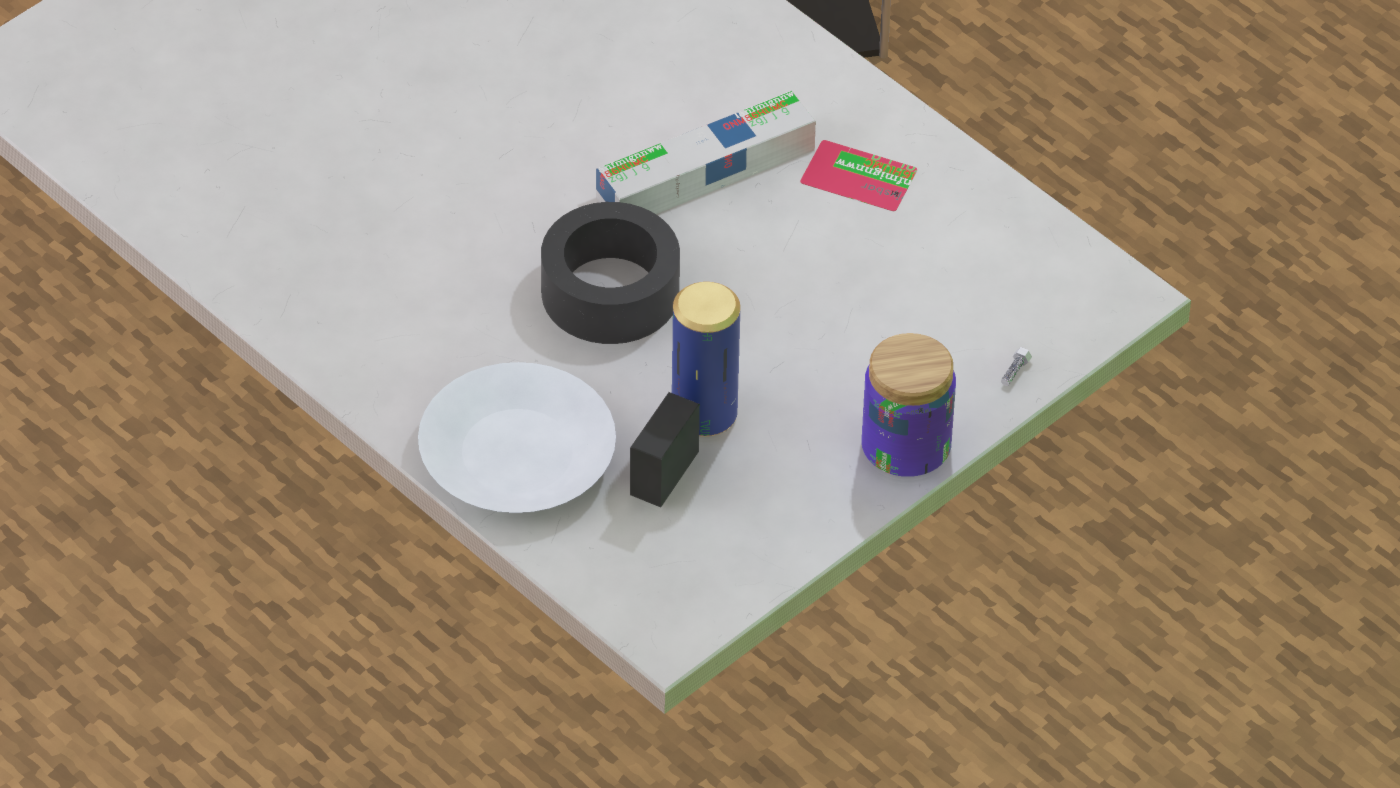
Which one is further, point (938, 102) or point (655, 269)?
point (938, 102)

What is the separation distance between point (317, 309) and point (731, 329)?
379mm

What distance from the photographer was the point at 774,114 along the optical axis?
451.8cm

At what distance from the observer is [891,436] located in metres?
4.269

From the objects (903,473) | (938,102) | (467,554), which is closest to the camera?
(903,473)

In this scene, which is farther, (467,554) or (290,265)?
(467,554)

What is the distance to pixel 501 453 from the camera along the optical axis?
431.4cm

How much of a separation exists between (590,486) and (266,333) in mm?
320

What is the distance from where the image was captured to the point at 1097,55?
18.944 feet

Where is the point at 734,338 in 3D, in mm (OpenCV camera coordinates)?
(27, -44, 4257)

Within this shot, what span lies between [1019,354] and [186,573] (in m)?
1.205

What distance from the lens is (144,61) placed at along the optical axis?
459.9cm

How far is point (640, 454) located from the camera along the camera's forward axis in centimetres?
424.7

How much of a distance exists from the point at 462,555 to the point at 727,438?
102.0 centimetres

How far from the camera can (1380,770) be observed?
5155 millimetres

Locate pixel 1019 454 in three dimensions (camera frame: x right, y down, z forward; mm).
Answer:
(319, 60, 5407)

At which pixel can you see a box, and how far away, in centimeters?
[710, 156], 448.5 centimeters

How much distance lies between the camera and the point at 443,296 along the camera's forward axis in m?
4.428

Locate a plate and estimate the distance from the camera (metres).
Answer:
(516,437), 4.325 metres
